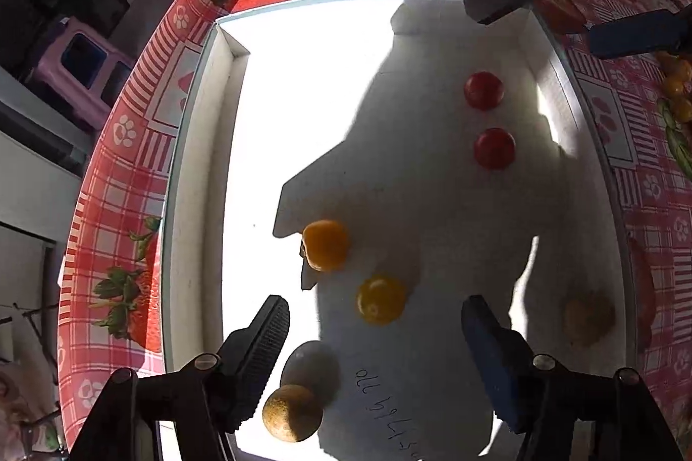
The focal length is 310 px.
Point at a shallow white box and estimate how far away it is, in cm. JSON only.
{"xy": [205, 157], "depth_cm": 15.4}
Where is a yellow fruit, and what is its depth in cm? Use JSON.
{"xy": [381, 299], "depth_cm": 12.4}
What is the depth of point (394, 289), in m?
0.125
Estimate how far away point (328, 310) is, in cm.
13.8
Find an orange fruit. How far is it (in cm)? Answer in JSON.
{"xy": [325, 244], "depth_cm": 13.0}
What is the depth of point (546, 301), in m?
0.134
